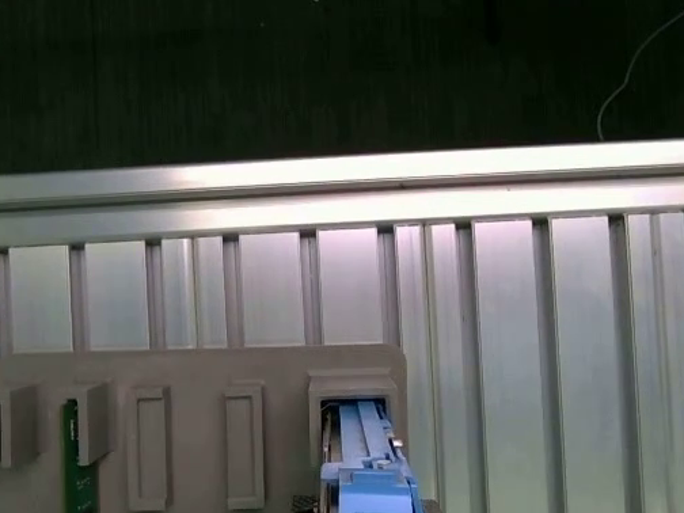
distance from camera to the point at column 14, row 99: 107 centimeters.
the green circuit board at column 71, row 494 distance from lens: 24 centimeters.
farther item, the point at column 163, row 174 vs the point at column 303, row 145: The point at column 303, row 145.
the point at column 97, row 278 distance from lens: 27 centimeters.
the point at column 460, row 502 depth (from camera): 27 centimeters.
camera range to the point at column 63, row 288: 27 centimeters.
